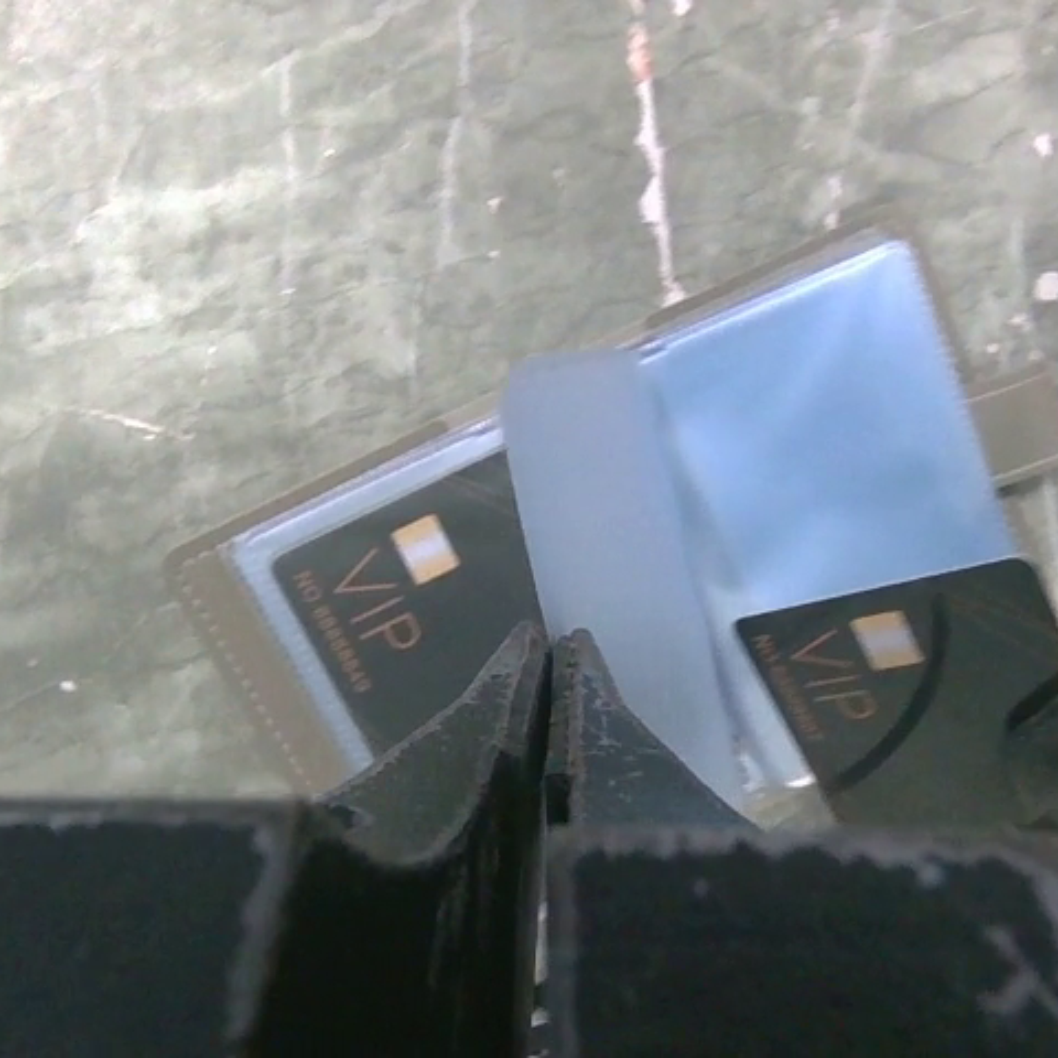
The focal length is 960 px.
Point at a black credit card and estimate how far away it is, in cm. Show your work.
Location: (898, 666)
Edges: (797, 737), (1055, 679)
Apparent span = sqrt((1055 - 797)^2 + (737 - 679)^2) = 264 px
True span: about 4.6 cm
Distance = focal length * true span / apparent span = 960 * 4.6 / 264 = 16.7 cm
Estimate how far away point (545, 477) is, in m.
0.163
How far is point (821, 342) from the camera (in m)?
0.176
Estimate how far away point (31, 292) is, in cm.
16.8
